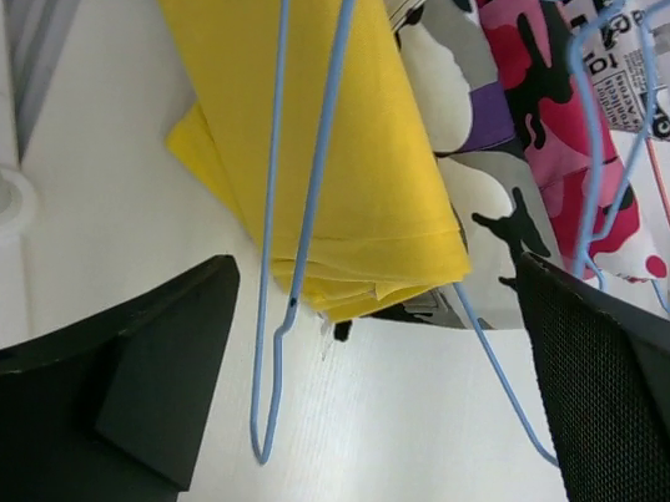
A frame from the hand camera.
1. Along the gripper's axis, how far is the pink-red print cloth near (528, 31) ahead of the jaws? Measure in cm.
24.9 cm
2. Estimate how far the pink-red print cloth sits to the left or right of the gripper tips. Measure in cm.
Right by 11.4 cm
